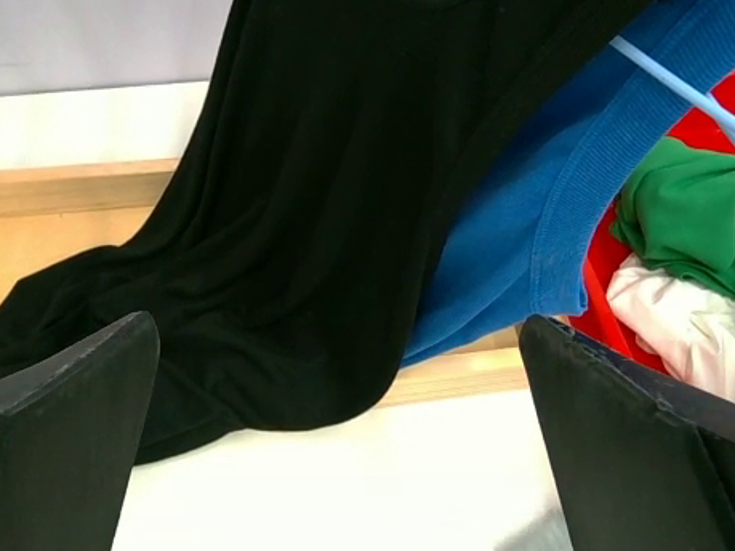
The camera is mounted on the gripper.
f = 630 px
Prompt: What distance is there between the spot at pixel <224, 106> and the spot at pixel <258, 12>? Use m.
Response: Approximately 0.080 meters.

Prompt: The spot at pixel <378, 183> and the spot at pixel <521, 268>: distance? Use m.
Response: Somewhere around 0.083 meters.

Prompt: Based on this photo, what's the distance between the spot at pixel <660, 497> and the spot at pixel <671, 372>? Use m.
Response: They're about 0.482 meters apart.

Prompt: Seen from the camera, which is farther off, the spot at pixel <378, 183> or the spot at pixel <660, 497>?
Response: The spot at pixel <378, 183> lies farther out.

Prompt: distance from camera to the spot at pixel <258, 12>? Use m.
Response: Depth: 0.347 meters.

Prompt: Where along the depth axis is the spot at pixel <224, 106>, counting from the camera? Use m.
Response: That's 0.409 meters.

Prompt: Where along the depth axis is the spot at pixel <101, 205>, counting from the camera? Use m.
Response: About 0.570 meters from the camera.

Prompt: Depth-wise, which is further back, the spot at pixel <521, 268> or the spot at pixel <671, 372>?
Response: The spot at pixel <671, 372> sits farther back.

